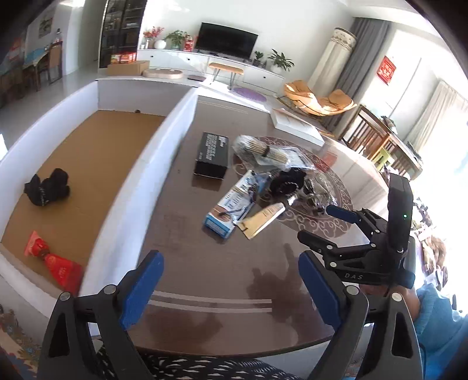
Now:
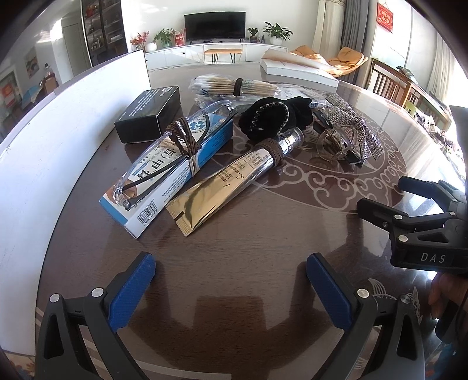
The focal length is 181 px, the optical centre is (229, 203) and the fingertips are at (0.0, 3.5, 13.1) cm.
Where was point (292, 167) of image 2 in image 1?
[289, 211]
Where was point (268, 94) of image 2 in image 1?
[283, 162]
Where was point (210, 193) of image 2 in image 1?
[259, 221]
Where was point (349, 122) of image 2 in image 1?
[323, 193]
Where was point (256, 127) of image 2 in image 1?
[279, 190]
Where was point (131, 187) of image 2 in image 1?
[228, 213]
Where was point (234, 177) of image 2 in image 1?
[270, 215]
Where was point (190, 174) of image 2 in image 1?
[248, 210]
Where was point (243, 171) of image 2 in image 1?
[273, 213]
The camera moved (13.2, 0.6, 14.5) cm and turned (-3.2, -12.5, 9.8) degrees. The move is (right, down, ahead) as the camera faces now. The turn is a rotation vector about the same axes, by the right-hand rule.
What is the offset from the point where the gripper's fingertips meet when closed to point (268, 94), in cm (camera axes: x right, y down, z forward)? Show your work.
Same point in image 1: (283, 162)
Lens distortion: noticeable, but triangulation still works here
Corrected for the turn = (283, 162) rotated by (3.2, 12.5, -9.8) degrees = (321, 134)
Parallax in x = 321 - 268 = 53 px
Pixels from centre = 321 - 229 = 92 px
Depth = (focal length × move right - pixels from centre × move ahead) / parallax = (181 × 13.2 - 92 × 14.5) / 53 = (2389.2 - 1334) / 53 = 1055.2 / 53 = 19.9 cm
Right of the camera ≈ 5.2 cm
Down from the camera ≈ -14.0 cm
From the fingertips = (right, down, depth) - fingertips = (5.2, -14.0, 19.9) - (0.0, 3.5, 13.1) = (5.2, -17.5, 6.8) cm
Would the fingertips close on that exact spot? no
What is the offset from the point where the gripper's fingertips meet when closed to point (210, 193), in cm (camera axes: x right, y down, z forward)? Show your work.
Same point in image 1: (259, 221)
Lens distortion: small
Corrected for the turn = (259, 221) rotated by (3.2, 12.5, -9.8) degrees = (303, 202)
Parallax in x = 303 - 210 = 93 px
Pixels from centre = 303 - 229 = 74 px
Depth = (focal length × move right - pixels from centre × move ahead) / parallax = (181 × 13.2 - 74 × 14.5) / 93 = (2389.2 - 1073) / 93 = 1316.2 / 93 = 14.2 cm
Right of the camera = (x - centre x) × depth / focal length = (210 - 229) × 14.2 / 181 = -1.5 cm
Down from the camera = (y - centre y) × depth / focal length = (193 - 203) × 14.2 / 181 = -0.8 cm
From the fingertips = (right, down, depth) - fingertips = (-1.5, -0.8, 14.2) - (0.0, 3.5, 13.1) = (-1.5, -4.3, 1.1) cm
Would the fingertips close on that exact spot? no
